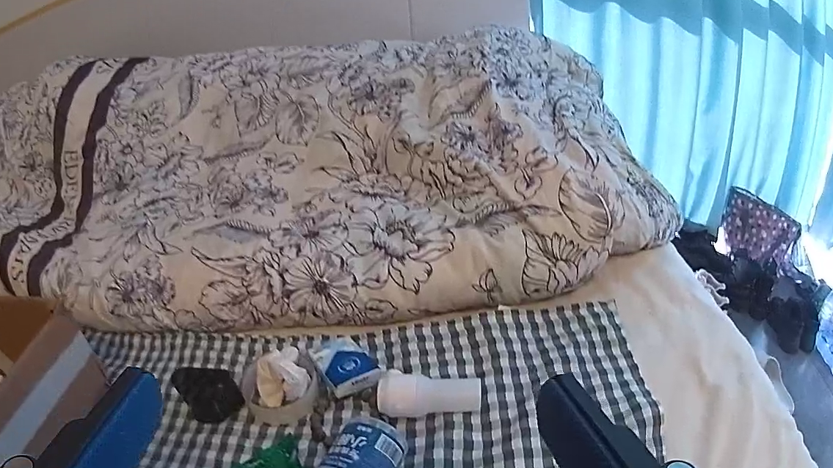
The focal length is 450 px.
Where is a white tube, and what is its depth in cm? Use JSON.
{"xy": [402, 393], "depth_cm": 40.7}
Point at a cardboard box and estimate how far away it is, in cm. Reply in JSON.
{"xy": [31, 377], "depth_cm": 33.8}
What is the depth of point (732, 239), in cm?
132.1
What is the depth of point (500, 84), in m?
0.65
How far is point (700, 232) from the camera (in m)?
1.43
